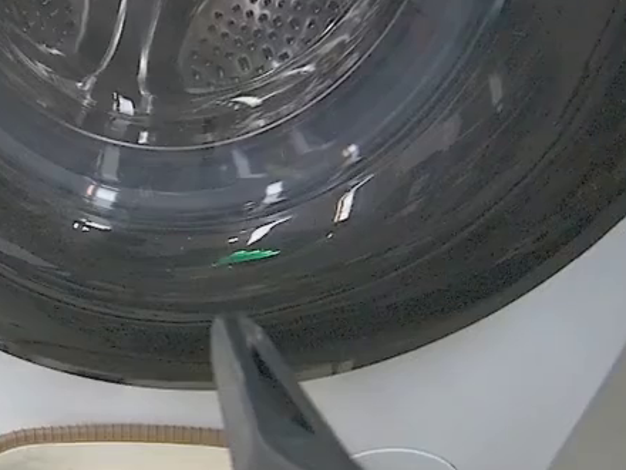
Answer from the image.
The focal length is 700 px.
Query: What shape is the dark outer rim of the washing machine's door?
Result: The dark rim is round.
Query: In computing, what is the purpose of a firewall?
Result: A firewall monitors network traffic and blocks connections that its rules do not allow.
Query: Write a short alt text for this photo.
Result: A gray gripper finger reaches toward the round glass door of a white front-loading washing machine.
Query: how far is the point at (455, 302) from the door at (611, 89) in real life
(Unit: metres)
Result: approx. 0.123 m
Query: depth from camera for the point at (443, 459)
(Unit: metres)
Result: approx. 0.557 m
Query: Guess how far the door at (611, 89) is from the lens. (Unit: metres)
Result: approx. 0.366 m
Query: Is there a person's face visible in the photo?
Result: No, there is no face visible in the photo.
